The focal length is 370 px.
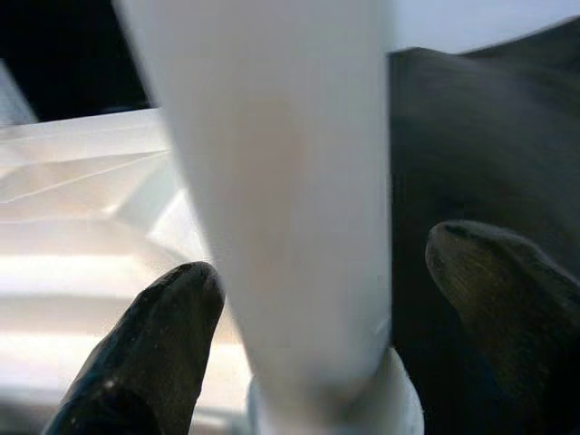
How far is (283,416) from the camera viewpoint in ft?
0.30

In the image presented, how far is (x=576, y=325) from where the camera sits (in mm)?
58

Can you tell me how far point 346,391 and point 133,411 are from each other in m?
0.05

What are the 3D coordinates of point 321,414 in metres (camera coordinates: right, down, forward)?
(0.008, 0.051, 0.091)

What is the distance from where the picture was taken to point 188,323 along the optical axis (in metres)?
0.08

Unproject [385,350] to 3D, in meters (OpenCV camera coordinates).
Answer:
(0.025, 0.036, 0.096)

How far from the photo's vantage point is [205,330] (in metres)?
0.09

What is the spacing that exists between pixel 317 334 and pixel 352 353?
11mm

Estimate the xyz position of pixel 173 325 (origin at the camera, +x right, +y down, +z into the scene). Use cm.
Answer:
(-2.3, 2.3, 7.3)

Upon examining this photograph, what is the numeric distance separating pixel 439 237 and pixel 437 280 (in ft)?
0.04

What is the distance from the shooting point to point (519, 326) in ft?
0.22

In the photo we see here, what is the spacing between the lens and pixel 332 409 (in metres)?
0.09

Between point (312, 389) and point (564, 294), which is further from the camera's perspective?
point (312, 389)

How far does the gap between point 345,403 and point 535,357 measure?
0.05 m

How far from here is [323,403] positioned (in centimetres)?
9.0

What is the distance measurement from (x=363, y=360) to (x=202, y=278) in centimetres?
4.4

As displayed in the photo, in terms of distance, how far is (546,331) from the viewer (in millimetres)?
61

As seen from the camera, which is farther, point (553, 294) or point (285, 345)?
point (285, 345)

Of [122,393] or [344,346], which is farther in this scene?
[344,346]

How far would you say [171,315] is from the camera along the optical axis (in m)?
0.07
